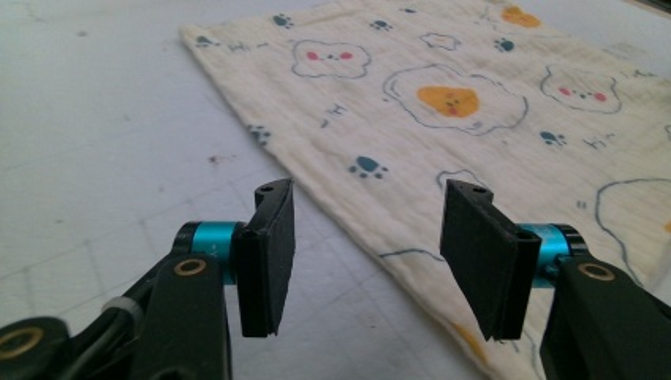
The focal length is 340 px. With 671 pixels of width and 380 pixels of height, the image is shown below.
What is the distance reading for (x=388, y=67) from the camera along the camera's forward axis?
0.791ft

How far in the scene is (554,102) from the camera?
234 millimetres

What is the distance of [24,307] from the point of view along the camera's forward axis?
11.5 cm

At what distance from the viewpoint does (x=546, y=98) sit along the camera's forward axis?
0.774ft

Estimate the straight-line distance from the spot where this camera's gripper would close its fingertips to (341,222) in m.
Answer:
0.039

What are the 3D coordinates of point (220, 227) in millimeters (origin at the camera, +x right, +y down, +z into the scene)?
(-26, 8, 79)

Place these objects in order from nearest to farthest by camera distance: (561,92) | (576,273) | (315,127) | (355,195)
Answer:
(576,273), (355,195), (315,127), (561,92)

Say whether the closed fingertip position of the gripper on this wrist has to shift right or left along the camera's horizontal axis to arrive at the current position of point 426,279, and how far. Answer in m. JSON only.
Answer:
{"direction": "right", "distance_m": 0.027}

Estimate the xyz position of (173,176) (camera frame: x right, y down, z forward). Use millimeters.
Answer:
(-75, -6, 158)

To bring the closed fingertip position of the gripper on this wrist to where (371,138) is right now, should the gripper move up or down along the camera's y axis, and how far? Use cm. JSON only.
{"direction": "up", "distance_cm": 3.6}

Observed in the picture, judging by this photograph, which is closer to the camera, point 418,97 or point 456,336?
point 456,336

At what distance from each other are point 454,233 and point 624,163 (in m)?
0.171

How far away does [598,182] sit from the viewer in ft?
0.609

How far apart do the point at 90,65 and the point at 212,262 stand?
0.680 feet

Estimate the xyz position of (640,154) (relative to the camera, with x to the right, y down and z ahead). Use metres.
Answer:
(0.183, -0.022, 0.205)

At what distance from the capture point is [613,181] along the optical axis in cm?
18.7

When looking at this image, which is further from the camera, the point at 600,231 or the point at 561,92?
the point at 561,92

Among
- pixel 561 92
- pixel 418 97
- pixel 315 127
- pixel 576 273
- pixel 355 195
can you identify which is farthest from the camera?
pixel 561 92

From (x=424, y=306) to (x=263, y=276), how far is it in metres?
0.080

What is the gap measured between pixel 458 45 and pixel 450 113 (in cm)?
9.8

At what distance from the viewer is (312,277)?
0.133 meters

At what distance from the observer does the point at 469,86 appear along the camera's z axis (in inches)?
9.28

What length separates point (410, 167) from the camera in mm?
178

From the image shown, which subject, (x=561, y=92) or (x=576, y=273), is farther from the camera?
(x=561, y=92)

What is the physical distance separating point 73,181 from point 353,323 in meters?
0.136

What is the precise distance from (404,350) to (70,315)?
0.374 ft

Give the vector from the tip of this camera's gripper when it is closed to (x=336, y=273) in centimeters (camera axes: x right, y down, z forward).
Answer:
(-0.9, 2.5, 2.2)
